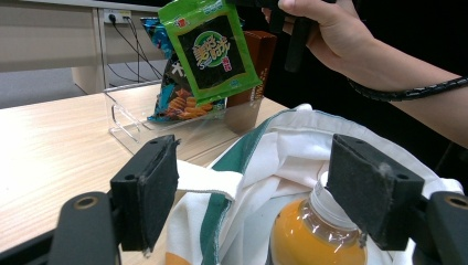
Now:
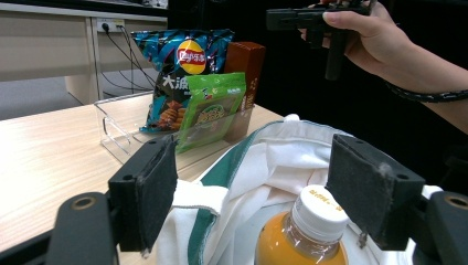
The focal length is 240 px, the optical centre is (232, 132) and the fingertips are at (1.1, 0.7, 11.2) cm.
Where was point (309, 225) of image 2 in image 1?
[329, 210]
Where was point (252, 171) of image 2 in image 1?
[262, 161]
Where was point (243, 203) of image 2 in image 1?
[252, 193]
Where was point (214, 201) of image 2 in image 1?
[229, 186]
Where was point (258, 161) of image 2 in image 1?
[269, 151]
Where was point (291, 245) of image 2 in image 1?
[309, 231]
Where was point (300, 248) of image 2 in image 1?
[319, 235]
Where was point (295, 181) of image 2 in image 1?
[305, 172]
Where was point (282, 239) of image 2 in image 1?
[298, 225]
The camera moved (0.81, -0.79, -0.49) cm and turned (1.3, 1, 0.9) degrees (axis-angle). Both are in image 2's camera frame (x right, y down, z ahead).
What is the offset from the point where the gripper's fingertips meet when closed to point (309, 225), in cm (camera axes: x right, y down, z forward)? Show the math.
Match in image 1: (329, 210)
Lens distortion: small
Without the rotation = (329, 210) rotated by (-1.3, -1, -0.9) degrees = (326, 214)
Shift in x = 326 - 309 = 17 px
Pixels from centre = 326 - 232 = 94 px
Depth = (focal length × move right - pixels from centre × move ahead) / shift = (240 × 0.81 - 94 × (-0.49)) / 17 = (194.4 - (-46.06)) / 17 = 240.46 / 17 = 14.1 cm
Right of the camera = (x - centre x) × depth / focal length = (309 - 232) × 14.1 / 240 = 4.5 cm
Down from the camera = (y - centre y) × depth / focal length = (225 - 132) × 14.1 / 240 = 5.5 cm
From the fingertips = (right, down, depth) - fingertips = (4.5, 5.5, 14.1) - (1.1, 0.7, 11.2) = (3.4, 4.8, 2.9) cm
Between the fingers? no
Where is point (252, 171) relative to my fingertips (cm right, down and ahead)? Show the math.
Match in image 1: (262, 161)
Lens distortion: small
Without the rotation = (262, 161) rotated by (-1.3, -1, -0.9) degrees = (258, 166)
Shift in x = 258 - 252 = 6 px, too small to triangulate
Estimated depth ≈ 30.0 cm
Right of the camera ≈ 2.4 cm
Down from the camera ≈ 5.0 cm
From the fingertips = (right, down, depth) - fingertips = (2.4, 5.0, 30.0) - (1.1, 0.7, 11.2) = (1.3, 4.3, 18.8) cm
Between the fingers? no
